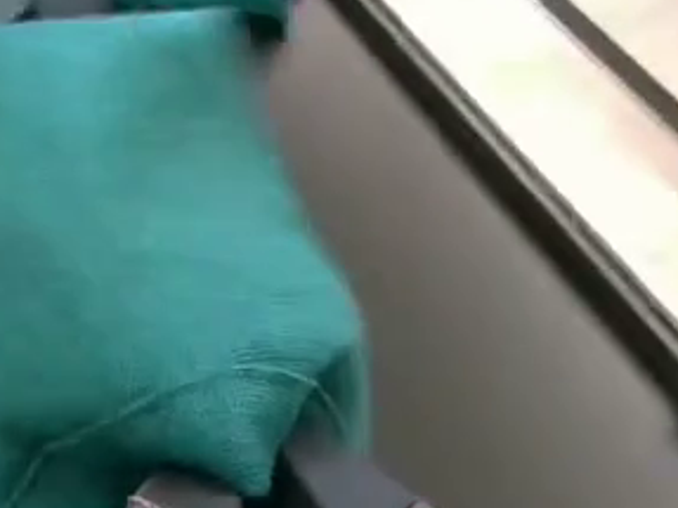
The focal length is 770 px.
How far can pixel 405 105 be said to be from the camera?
2.121ft

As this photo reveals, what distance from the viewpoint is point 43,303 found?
10.6 cm

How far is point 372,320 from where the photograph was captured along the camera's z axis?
526mm

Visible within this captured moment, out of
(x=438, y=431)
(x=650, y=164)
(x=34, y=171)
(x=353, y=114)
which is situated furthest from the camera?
(x=650, y=164)

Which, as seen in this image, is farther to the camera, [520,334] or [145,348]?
[520,334]

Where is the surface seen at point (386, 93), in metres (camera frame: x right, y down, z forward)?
(0.034, -0.129, 0.654)

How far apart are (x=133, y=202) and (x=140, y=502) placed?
0.06m

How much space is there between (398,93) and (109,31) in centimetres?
52.7

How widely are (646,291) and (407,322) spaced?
0.511ft

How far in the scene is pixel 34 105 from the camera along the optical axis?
0.13 metres

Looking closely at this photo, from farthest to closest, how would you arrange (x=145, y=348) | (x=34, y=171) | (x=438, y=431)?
(x=438, y=431) → (x=34, y=171) → (x=145, y=348)

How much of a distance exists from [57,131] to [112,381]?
50 mm

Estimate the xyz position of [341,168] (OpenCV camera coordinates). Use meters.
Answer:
(-0.001, -0.064, 0.601)

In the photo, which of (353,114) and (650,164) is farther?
(650,164)

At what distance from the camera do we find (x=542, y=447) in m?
0.49

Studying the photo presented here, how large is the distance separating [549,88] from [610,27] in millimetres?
287

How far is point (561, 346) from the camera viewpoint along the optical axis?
0.53 meters

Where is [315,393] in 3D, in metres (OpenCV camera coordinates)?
(-0.003, 0.018, 0.100)

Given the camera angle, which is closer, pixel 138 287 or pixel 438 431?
pixel 138 287

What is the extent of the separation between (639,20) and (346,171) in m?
1.76

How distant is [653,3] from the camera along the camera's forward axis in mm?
2164

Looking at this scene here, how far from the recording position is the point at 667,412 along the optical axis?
0.51 metres

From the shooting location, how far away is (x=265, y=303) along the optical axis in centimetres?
10.4
